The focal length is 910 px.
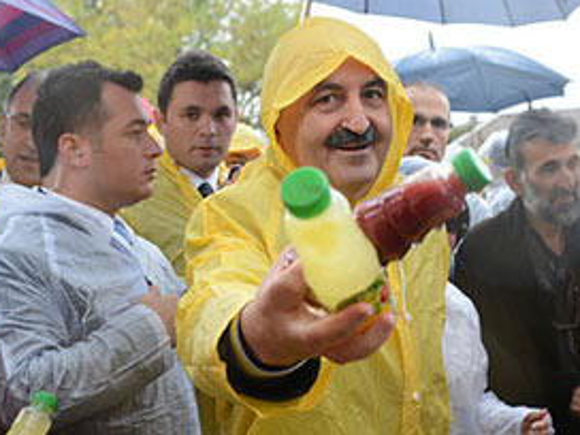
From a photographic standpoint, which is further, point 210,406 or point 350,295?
point 210,406

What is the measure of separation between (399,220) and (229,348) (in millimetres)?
533

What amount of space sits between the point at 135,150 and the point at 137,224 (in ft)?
4.63

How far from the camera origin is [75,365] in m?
2.73

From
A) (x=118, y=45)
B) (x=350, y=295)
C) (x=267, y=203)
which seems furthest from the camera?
(x=118, y=45)

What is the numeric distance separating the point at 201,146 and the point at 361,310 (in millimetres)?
3341

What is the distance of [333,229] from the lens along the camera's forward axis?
1546mm

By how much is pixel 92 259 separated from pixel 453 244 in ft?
8.97

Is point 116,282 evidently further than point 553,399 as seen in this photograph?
No

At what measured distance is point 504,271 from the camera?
173 inches

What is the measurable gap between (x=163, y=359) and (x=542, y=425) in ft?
4.71

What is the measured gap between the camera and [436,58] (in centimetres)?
805

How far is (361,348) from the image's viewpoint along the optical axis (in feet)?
6.11

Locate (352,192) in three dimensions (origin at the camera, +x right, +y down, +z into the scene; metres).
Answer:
(0.18, -0.07, 2.62)

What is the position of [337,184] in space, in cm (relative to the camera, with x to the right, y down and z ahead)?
(14, -9, 258)

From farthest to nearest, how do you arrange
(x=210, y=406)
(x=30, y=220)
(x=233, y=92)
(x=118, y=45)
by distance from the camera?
(x=118, y=45) → (x=233, y=92) → (x=210, y=406) → (x=30, y=220)

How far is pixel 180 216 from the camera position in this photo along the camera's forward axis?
4.77 m

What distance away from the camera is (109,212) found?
3361mm

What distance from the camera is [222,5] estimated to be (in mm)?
27715

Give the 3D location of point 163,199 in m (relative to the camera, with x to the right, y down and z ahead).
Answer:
(-0.67, -0.09, 4.80)

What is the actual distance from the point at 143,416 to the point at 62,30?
3078mm

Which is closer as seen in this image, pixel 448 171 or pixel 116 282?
pixel 448 171

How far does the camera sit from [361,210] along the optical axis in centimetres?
162
